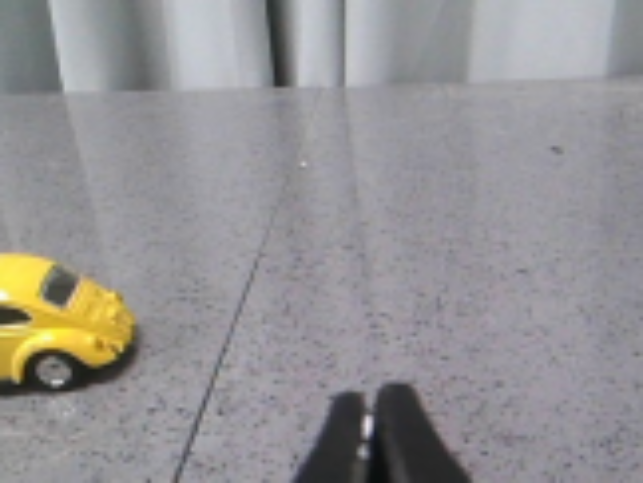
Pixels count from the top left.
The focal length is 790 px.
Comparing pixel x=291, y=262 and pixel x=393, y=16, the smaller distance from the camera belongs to pixel x=291, y=262.
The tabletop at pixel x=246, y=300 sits 0.342 m from the camera.
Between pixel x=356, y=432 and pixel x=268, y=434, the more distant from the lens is pixel x=268, y=434.
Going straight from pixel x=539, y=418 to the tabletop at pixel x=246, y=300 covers 0.138 m.
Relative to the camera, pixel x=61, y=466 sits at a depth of 0.253 m.
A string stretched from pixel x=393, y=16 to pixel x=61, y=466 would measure 0.500 m.
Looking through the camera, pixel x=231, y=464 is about 0.247 m away.
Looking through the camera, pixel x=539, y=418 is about 0.256 m away.
